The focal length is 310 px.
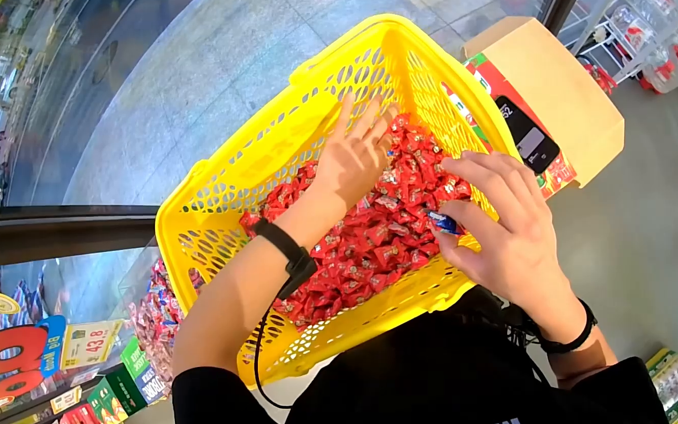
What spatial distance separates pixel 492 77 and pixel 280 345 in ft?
2.007

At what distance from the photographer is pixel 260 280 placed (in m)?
0.328

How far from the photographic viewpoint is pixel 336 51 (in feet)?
1.075

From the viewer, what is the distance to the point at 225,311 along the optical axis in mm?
292

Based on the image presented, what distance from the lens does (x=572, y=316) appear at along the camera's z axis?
0.245 m

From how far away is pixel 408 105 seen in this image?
51.2 centimetres

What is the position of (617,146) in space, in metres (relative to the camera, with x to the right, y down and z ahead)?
(0.694, -0.192, 0.542)

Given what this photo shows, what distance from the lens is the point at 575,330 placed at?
24.5cm

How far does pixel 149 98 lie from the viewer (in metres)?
2.269

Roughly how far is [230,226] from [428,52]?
44.2 cm

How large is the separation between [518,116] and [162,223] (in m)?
0.630

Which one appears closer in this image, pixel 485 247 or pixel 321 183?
pixel 485 247

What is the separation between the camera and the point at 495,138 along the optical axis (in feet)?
0.896

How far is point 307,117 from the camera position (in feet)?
1.380

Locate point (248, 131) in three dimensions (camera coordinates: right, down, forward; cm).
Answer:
(-11.9, -10.6, 38.6)

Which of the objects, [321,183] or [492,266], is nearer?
[492,266]

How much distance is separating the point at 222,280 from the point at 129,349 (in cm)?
104.5

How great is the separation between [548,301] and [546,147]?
1.146ft

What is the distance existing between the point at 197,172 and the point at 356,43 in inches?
10.53

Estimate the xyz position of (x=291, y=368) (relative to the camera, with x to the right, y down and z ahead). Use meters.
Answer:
(-0.063, 0.191, 0.349)
